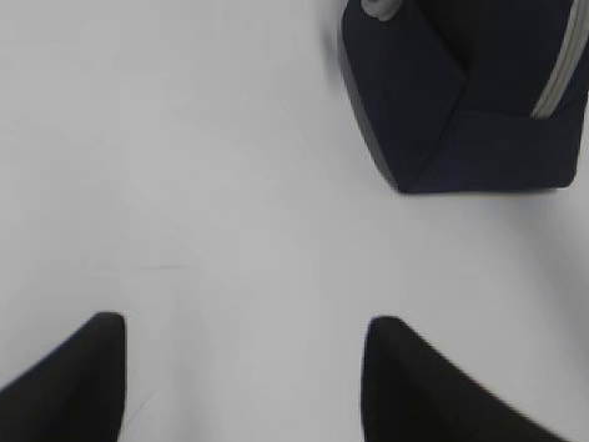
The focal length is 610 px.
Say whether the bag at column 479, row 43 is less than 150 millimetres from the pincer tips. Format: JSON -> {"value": false}
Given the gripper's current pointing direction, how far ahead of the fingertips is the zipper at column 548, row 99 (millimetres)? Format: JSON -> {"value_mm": 316}
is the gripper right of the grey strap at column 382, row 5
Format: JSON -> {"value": false}
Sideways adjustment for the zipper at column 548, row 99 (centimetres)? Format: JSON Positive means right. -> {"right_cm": 20.2}
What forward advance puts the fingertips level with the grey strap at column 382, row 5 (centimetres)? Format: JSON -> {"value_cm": 40.7}
